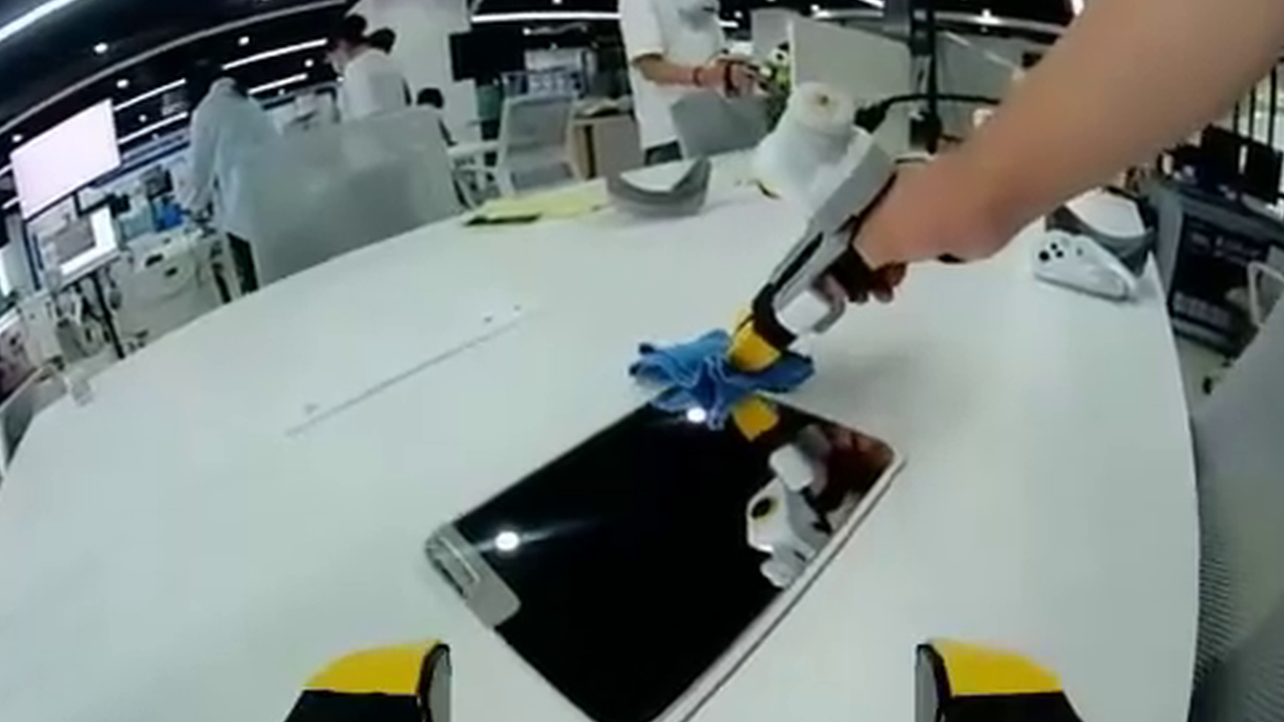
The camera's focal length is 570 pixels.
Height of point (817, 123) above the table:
19 cm.
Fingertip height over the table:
10 cm.
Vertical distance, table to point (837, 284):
9 cm.
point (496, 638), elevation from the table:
0 cm.
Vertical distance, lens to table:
21 cm.
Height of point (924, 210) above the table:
14 cm.
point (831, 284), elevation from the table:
9 cm.
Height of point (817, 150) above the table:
17 cm.
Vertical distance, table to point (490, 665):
0 cm.
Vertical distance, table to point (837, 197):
14 cm.
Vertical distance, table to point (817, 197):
14 cm.
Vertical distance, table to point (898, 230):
13 cm.
